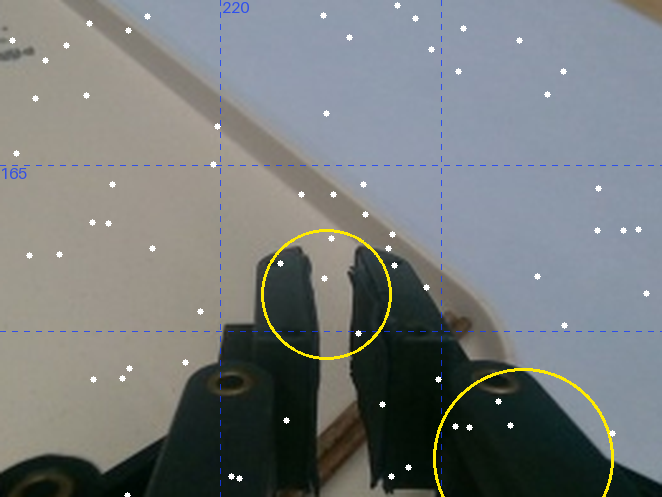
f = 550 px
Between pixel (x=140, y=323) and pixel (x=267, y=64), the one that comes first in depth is pixel (x=140, y=323).
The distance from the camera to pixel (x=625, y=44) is 11.7 inches.
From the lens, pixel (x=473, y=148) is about 9.6 inches away.
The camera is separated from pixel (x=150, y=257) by 7.5 inches.
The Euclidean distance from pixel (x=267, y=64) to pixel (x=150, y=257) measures 4.7 inches.
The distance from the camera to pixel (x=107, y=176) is 8.2 inches.
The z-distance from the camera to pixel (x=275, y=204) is 8.3 inches.
